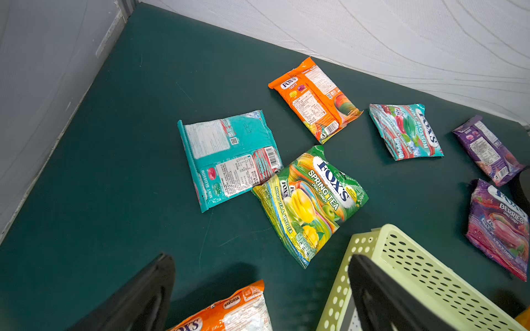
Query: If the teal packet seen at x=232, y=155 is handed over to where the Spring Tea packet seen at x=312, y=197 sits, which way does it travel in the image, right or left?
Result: right
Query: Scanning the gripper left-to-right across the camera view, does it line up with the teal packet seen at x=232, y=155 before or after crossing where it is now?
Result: before
